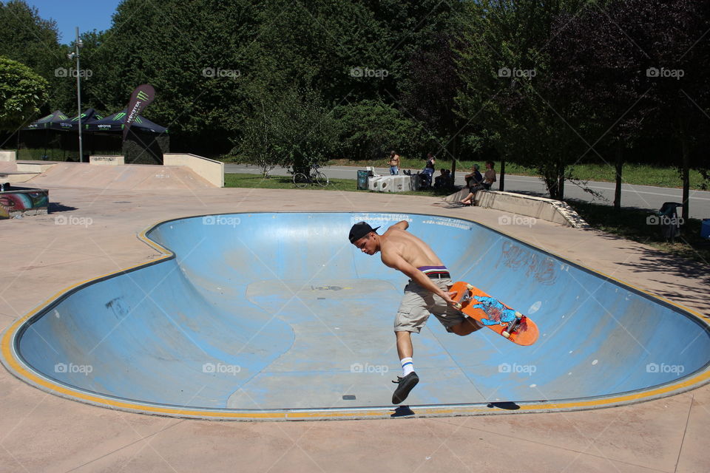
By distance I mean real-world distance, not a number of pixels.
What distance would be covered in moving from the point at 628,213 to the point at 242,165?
31.2 m

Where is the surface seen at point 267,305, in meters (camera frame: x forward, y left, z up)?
(11.43, 1.70, -1.34)

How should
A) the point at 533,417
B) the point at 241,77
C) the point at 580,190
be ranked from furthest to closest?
the point at 241,77, the point at 580,190, the point at 533,417

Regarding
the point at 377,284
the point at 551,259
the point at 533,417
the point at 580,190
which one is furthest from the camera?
the point at 580,190

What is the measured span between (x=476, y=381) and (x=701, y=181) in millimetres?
24396

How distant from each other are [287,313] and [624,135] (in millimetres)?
9219

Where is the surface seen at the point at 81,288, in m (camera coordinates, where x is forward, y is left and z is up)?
(7.98, 3.70, -0.71)

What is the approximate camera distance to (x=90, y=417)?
454 centimetres

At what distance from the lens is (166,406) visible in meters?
4.83

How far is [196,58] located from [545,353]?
43.8m

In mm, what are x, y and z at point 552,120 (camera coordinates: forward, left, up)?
(17906, -6013, 3518)

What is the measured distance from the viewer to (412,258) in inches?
211

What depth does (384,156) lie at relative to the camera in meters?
45.6

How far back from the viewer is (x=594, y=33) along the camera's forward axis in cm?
1422

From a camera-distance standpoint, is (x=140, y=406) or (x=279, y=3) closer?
(x=140, y=406)

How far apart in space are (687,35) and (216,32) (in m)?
40.5

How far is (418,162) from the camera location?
4334 cm

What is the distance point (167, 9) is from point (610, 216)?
47.0m

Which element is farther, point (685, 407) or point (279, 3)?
point (279, 3)

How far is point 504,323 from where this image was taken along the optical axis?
18.1 feet

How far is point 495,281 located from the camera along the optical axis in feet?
39.0

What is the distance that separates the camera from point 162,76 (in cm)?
4741

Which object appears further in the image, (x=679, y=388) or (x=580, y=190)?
(x=580, y=190)
